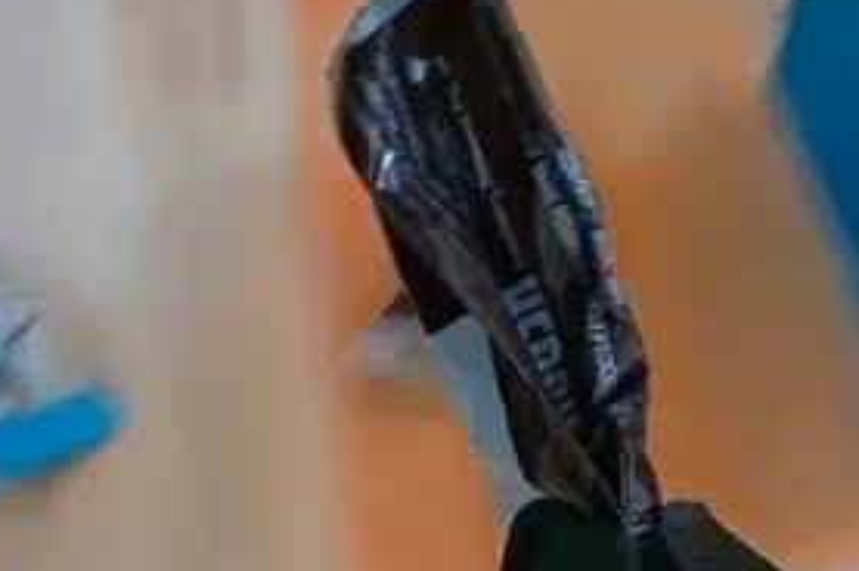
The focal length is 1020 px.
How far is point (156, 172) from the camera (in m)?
0.292
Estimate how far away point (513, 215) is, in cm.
9.8
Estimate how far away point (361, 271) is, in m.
0.292
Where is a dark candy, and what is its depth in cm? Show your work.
Location: (497, 218)
Opposite edges: (397, 272), (598, 208)
Apparent span = √((598 - 397)² + (272 - 208)²) = 211 px
True span ≈ 2.2 cm
Distance from the camera = focal length · true span / apparent span = 1020 · 2.2 / 211 = 10.6 cm
